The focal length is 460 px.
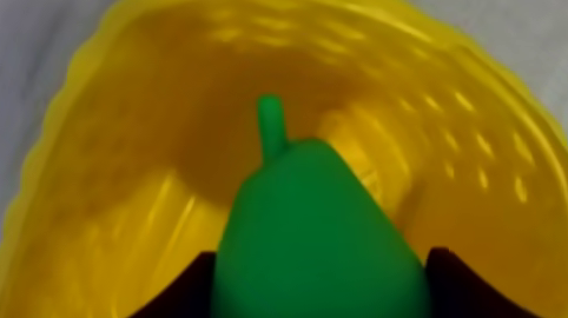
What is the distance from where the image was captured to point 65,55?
244mm

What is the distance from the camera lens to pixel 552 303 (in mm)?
139

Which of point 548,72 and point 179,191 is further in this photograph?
point 548,72

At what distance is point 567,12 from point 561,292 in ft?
0.685

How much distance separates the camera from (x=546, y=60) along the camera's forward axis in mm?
254

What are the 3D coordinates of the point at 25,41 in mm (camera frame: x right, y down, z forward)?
(-161, -74, 243)

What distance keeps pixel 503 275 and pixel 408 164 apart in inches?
2.77

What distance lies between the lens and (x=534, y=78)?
253 millimetres

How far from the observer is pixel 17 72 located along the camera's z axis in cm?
24.4

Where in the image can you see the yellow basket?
[488, 146]

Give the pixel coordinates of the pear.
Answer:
(316, 240)

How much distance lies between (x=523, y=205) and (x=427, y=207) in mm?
55

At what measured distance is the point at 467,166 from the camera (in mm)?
183

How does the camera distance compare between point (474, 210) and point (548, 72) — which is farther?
point (548, 72)

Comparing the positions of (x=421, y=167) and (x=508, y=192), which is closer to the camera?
(x=508, y=192)

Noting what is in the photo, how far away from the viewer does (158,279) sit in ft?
0.698

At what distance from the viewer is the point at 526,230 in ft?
0.520

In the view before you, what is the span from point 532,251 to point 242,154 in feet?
0.436

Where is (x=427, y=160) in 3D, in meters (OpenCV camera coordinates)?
(0.066, 0.001, 0.204)
